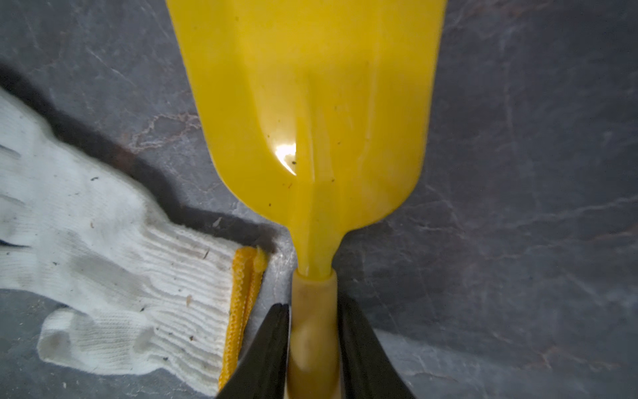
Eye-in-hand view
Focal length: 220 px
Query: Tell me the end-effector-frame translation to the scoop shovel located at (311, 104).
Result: 0.2 centimetres left; 7.9 centimetres up; 1.6 centimetres forward.
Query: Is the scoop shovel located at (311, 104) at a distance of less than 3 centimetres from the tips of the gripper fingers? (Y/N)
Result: N.
